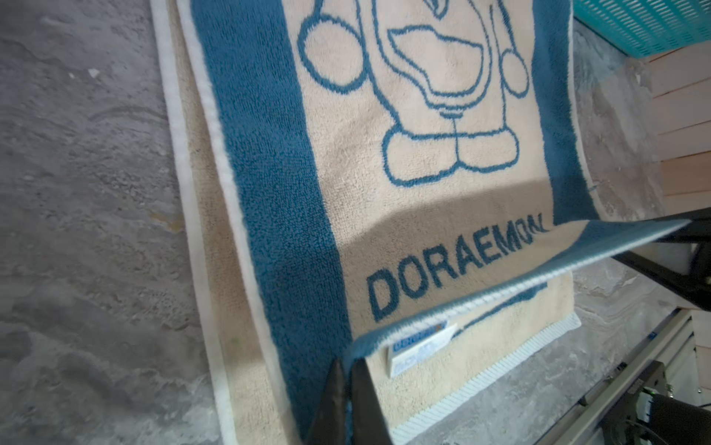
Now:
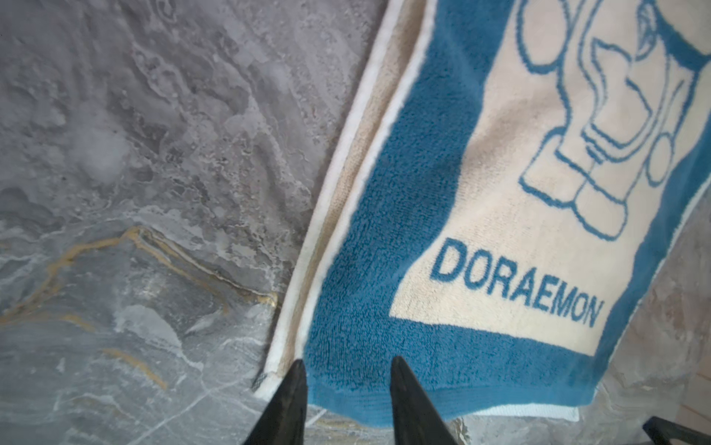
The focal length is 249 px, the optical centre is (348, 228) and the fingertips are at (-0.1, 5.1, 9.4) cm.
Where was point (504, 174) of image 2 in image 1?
[366, 198]
